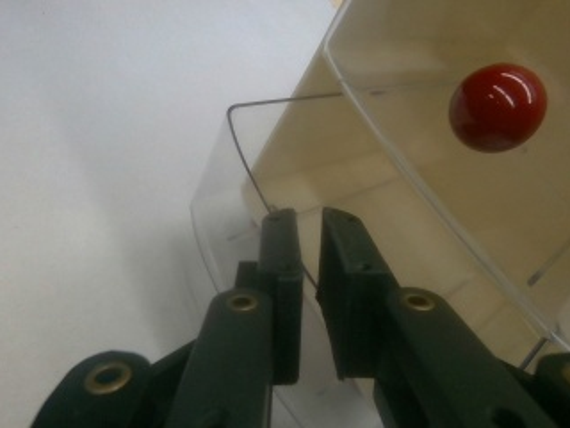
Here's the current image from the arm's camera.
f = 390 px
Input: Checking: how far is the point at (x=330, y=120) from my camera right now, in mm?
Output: around 181 mm
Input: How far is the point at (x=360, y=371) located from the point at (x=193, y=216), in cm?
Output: around 14.2 cm
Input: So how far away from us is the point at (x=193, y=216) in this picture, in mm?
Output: around 201 mm
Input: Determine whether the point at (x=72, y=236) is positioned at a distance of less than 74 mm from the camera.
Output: no
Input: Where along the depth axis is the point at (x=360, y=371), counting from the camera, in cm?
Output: around 7.7 cm
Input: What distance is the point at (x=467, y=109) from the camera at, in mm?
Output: around 79 mm
